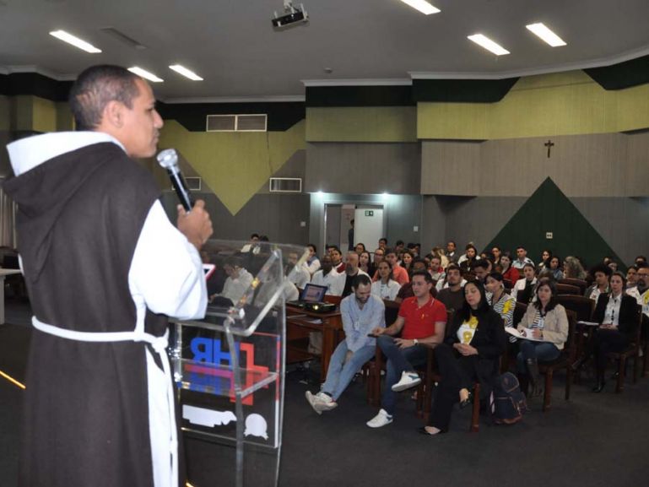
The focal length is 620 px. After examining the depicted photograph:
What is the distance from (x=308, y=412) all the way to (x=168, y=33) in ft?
26.7

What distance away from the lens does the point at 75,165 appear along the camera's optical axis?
1371 mm

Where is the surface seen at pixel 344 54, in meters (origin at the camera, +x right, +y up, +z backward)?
(0.40, 3.74, -12.21)

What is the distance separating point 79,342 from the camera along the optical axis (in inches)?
55.2

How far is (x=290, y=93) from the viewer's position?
632 inches

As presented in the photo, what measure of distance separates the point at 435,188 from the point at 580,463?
9861 mm

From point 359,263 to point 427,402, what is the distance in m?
4.46

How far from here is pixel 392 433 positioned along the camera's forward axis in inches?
196

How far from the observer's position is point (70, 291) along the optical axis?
4.56 ft

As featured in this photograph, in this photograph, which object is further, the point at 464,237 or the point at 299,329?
the point at 464,237

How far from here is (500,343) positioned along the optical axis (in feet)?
17.1

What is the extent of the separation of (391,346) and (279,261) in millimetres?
3689

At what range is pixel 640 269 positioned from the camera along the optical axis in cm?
789

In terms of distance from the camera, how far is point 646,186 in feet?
38.1

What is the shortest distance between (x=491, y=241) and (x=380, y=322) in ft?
28.9

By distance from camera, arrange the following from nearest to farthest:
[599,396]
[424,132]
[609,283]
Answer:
[599,396], [609,283], [424,132]

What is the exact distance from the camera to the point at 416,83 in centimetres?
1367

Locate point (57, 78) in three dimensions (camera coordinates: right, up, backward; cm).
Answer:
(-642, 396, -1485)

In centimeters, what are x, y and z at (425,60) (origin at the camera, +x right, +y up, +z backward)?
(205, 370, -1246)

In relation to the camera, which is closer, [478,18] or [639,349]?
[639,349]

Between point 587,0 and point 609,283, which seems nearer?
point 609,283

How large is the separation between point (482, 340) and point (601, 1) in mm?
6153

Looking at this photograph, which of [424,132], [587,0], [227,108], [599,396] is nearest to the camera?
[599,396]
